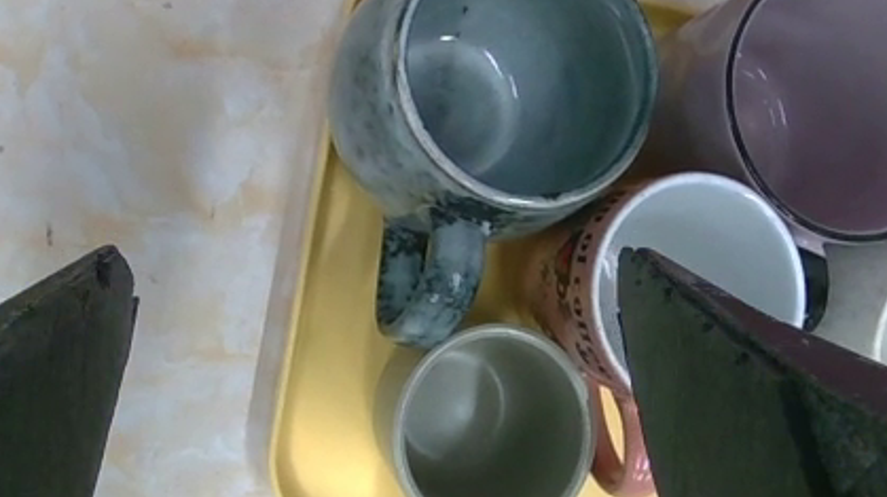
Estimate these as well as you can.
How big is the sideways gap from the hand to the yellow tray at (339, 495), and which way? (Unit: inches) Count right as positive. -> -0.5
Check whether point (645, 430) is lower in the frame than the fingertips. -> yes
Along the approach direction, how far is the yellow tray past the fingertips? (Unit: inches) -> 0.7
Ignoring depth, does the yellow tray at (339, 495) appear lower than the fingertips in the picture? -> yes
